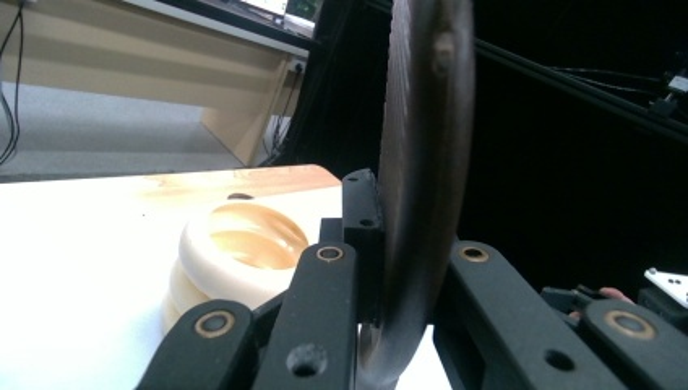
### So is pixel (34, 173) further from the camera than 50 cm, would you say? Return JSON.
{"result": true}

### What's farther from the viewpoint: the white tabletop at (80, 268) or the cream ringed cup at (236, 260)? Return JSON.
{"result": "white tabletop"}

### From the camera's point of view, which is nearer: pixel (129, 247) or pixel (438, 259)? Return JSON.
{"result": "pixel (438, 259)"}

### Length of the straight line joining the cream ringed cup at (236, 260) and the white tabletop at (80, 268), in centimeters? Return JSON.
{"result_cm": 16.1}

### So which is further, pixel (606, 86) or pixel (339, 197)? Return JSON.
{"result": "pixel (606, 86)"}

### Depth to pixel (508, 177), please. [centimeters] Return JSON.
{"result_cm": 116.9}

### Check whether the distance from the camera to pixel (594, 249) is below 40 cm. Return JSON.
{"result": false}

